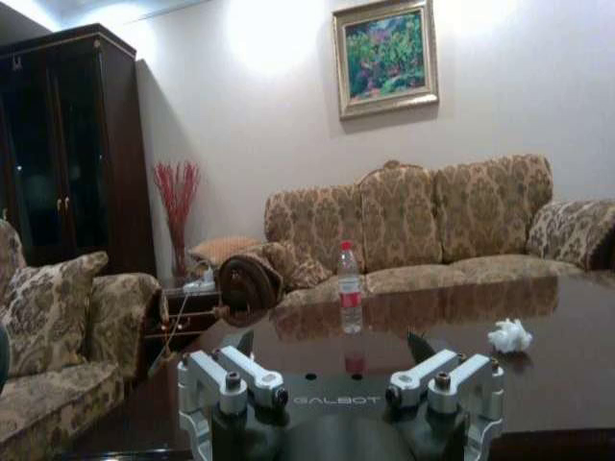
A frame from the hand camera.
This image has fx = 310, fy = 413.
How far away does the bottle seen at (350, 299) sit from the point where this was shot? Reply in plain English. Answer: Around 0.90 meters.
The surface at (115, 178): more than 2 meters from the lens or not? Answer: Yes
Roughly how far is the bottle seen at (350, 299) from the surface at (18, 76) in the actual scene? Reply in plain English. Answer: Looks like 3.11 meters.
What's the depth of the surface at (88, 368) in this frame? Reply in plain English. Answer: Close to 1.12 meters.
Has the wad seen at (508, 336) got more than 0.5 meters of space between it and the camera? Answer: Yes
How far would I have to move to get from the wad seen at (508, 336) to the surface at (88, 368) in a straight line? Reply in plain English. Answer: I get 1.32 meters.
